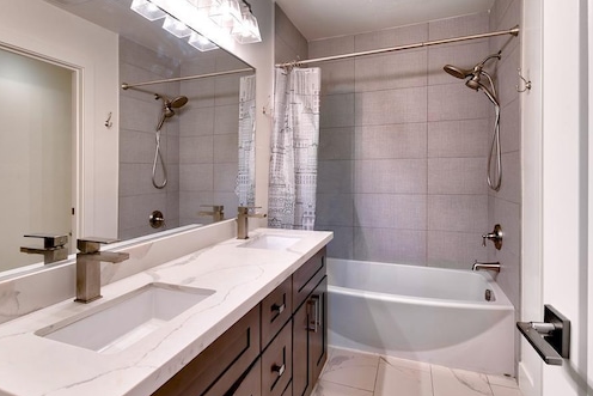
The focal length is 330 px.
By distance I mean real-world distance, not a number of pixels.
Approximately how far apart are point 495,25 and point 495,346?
223 cm

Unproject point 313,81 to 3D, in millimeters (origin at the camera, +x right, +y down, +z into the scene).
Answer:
(123, -876, 2412)

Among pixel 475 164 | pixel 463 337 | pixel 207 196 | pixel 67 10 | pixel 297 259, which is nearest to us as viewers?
pixel 67 10

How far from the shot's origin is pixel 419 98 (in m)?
2.83

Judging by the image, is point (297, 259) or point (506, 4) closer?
point (297, 259)

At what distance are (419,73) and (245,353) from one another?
2.65 meters

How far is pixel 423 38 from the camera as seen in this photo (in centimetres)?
280

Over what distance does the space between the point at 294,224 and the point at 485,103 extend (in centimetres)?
181

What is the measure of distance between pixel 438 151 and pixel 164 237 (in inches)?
91.7

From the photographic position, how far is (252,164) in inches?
82.2

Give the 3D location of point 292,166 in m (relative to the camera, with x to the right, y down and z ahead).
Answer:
(-0.04, -0.23, 2.37)

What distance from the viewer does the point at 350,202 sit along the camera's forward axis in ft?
10.1

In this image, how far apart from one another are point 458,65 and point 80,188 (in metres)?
2.84

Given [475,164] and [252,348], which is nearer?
[252,348]

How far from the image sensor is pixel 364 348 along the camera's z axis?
93.3 inches

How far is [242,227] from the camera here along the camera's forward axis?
1893 mm

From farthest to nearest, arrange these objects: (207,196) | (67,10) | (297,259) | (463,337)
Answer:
(463,337) > (207,196) > (297,259) > (67,10)

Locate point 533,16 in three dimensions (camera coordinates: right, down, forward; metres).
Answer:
(1.25, -0.97, 1.75)

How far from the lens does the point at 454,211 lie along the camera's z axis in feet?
9.21

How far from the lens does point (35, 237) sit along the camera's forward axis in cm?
90

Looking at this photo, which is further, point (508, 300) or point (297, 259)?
point (508, 300)

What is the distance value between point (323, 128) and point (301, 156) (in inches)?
31.8

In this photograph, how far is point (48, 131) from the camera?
0.95 m
